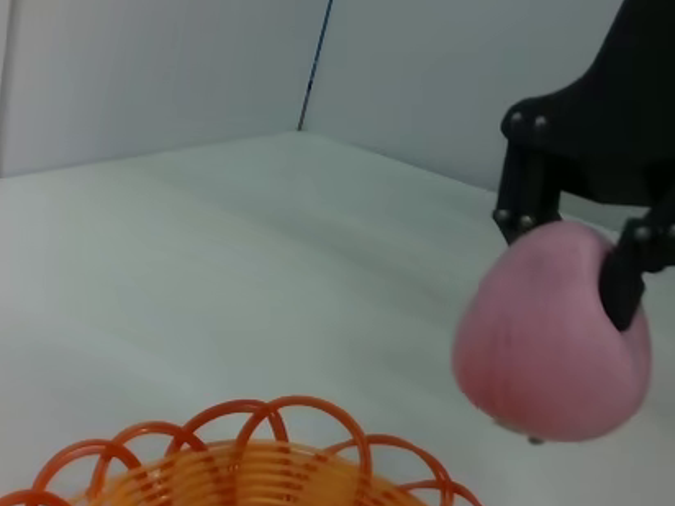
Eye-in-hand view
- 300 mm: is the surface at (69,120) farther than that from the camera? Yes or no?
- yes
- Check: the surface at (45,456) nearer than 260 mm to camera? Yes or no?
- no
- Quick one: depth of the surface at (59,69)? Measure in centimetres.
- 59.9 cm
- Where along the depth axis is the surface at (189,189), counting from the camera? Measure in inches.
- 26.2 in
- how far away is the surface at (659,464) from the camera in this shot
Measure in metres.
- 0.452 m
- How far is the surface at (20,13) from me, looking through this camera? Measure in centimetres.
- 55.5 cm
